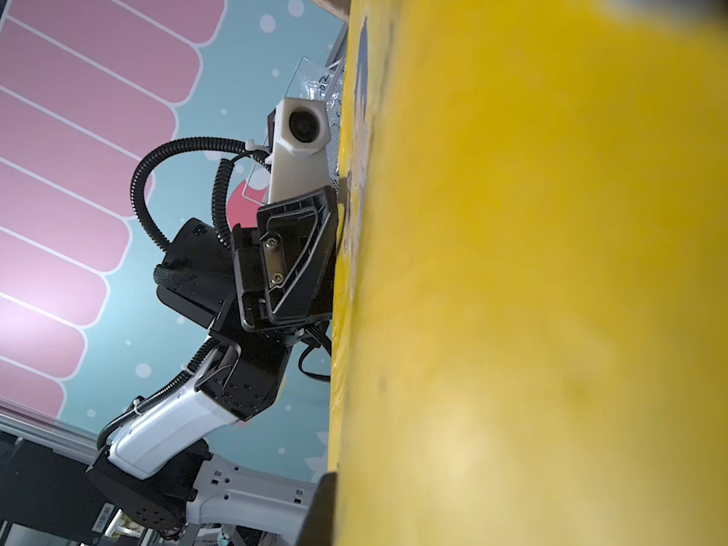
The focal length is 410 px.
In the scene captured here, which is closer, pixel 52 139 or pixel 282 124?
pixel 282 124

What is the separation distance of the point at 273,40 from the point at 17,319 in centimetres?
66.3

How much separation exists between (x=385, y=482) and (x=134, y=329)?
83.9 centimetres

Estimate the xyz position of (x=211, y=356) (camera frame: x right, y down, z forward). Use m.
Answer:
(-0.136, 0.070, 0.369)

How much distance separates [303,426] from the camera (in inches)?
33.26

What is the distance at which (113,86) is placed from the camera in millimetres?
717

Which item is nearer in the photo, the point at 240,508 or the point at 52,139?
the point at 240,508

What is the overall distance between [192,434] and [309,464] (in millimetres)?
495

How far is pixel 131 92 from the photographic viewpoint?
2.364ft

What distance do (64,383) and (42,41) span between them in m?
0.568

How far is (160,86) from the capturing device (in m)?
0.722

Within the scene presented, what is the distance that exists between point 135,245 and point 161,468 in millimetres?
428

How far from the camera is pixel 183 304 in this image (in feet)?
1.137

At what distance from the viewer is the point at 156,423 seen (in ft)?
1.407

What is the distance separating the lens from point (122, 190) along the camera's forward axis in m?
0.744

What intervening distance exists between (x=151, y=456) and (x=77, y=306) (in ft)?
1.486

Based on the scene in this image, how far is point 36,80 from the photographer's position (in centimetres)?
70.6

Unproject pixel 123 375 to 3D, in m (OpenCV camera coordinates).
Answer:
(-0.458, 0.183, 0.797)

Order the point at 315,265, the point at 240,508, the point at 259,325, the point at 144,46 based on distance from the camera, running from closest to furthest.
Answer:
1. the point at 315,265
2. the point at 259,325
3. the point at 240,508
4. the point at 144,46

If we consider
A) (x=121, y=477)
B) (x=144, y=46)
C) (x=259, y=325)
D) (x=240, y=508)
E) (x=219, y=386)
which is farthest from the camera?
(x=144, y=46)

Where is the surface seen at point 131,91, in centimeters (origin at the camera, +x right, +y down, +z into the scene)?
(-40.4, -29.8, 72.0)

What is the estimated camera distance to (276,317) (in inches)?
9.58

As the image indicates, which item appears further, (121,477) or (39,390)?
(39,390)
